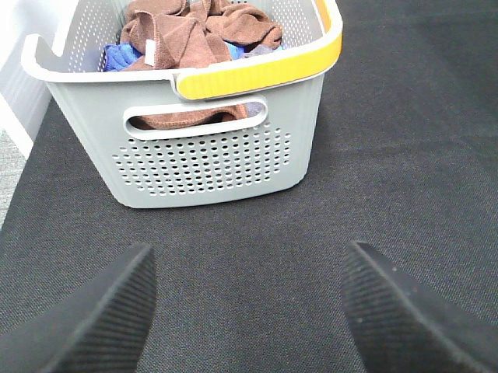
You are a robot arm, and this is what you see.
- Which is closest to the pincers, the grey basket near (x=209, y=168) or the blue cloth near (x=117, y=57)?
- The grey basket
